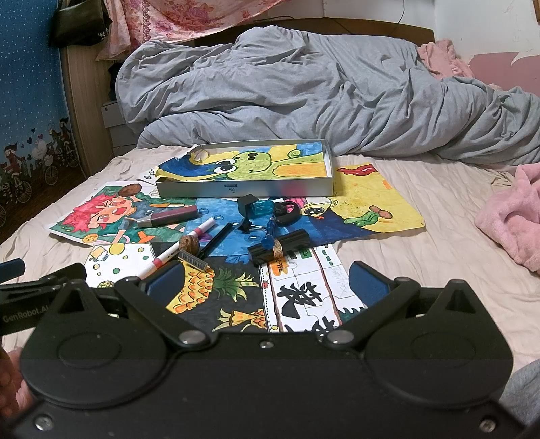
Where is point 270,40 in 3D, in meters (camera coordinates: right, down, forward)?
(0.003, -0.496, 0.623)

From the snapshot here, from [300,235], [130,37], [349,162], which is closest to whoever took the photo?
[300,235]

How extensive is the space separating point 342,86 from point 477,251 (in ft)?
1.82

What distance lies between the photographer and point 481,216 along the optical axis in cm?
32.0

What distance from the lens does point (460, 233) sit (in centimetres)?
30.8

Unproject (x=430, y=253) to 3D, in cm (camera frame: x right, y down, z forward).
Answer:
(21.9, 6.2, 28.6)

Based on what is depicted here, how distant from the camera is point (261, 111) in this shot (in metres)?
0.65

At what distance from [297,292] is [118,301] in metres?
0.21

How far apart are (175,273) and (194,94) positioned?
702 mm

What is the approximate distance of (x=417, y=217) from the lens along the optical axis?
354 millimetres

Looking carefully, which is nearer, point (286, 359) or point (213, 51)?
point (286, 359)

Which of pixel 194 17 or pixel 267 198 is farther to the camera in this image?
pixel 194 17

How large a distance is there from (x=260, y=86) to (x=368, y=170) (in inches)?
14.67

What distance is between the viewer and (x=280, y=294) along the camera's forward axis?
0.26 meters

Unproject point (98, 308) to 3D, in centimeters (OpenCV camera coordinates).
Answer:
(-5.4, 3.1, 6.0)

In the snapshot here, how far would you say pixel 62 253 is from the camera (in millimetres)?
326

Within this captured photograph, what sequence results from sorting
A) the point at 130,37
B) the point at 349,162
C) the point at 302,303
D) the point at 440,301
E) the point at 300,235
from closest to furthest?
the point at 440,301 → the point at 302,303 → the point at 300,235 → the point at 349,162 → the point at 130,37

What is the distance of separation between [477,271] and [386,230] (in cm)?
15.3

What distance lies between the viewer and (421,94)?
0.51m

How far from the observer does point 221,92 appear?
65.5 cm

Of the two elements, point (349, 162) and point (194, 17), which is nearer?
point (349, 162)

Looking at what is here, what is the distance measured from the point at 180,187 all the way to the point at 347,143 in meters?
0.41

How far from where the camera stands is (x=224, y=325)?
0.23 m
